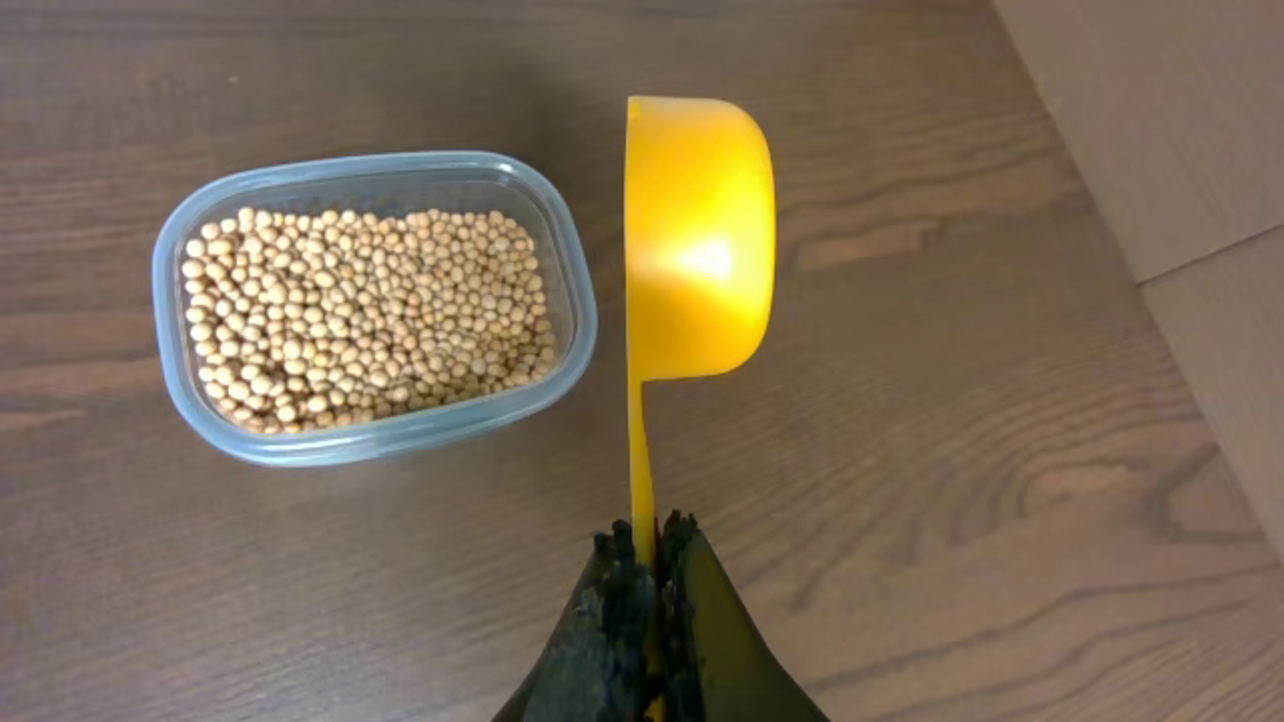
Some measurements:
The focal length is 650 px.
**Question:** Teleop here, how wide is the bowl near column 394, row 183 so I can set the jaws?
**Answer:** Roughly 159 millimeters

**Question:** Give me the range from the camera to the bowl near column 394, row 183.
**Answer:** Roughly 275 millimeters

